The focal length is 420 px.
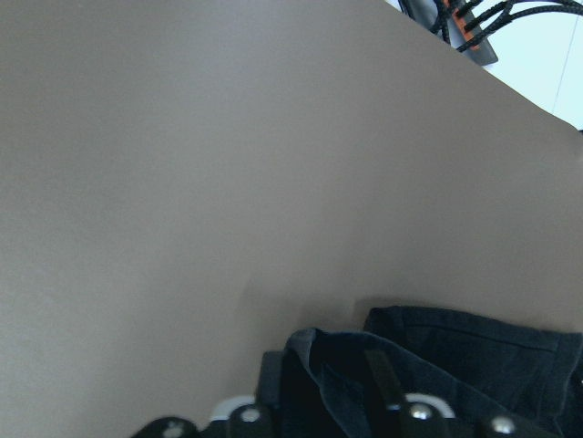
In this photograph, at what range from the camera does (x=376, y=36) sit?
0.282 m

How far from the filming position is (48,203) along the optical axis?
206 millimetres

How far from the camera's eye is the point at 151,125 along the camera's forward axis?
0.228 m

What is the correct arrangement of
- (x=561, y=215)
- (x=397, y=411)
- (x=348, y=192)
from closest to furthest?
(x=397, y=411) → (x=348, y=192) → (x=561, y=215)

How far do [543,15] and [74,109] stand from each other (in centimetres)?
42.3

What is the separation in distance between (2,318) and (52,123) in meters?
0.097

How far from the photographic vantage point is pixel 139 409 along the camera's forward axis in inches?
7.96

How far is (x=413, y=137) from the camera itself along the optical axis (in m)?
0.277

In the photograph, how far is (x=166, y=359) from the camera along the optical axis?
20.9 centimetres

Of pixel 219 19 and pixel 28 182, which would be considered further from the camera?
pixel 219 19

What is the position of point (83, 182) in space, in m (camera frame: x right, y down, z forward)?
(-0.105, -0.019, 0.212)

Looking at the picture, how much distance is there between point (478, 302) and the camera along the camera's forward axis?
26.9 centimetres

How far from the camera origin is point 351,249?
0.250 m

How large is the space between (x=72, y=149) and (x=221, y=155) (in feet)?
0.247

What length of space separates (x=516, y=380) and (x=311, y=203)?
0.172m

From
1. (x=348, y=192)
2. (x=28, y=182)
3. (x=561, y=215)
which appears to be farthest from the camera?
(x=561, y=215)

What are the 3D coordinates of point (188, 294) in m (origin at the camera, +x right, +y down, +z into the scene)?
(-0.053, 0.037, 0.218)

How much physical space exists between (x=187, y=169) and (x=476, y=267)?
0.625ft

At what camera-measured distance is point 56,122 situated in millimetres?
214

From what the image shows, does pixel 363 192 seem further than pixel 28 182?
Yes

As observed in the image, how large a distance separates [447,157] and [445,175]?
0.013 m

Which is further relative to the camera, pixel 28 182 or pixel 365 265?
pixel 365 265

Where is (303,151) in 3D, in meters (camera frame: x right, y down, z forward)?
(0.007, -0.041, 0.252)
